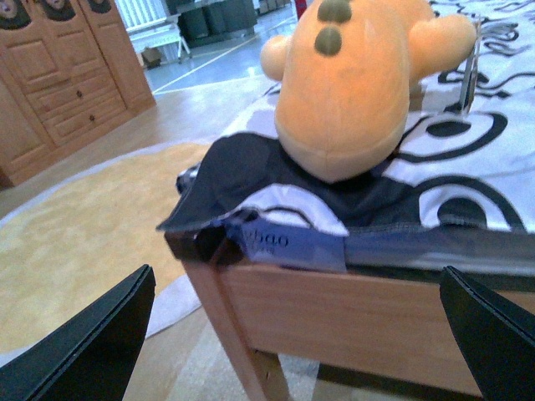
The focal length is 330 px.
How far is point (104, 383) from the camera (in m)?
0.07
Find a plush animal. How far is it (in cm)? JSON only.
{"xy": [348, 67], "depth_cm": 22.1}
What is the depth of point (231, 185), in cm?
30.5
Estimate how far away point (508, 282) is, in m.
0.26
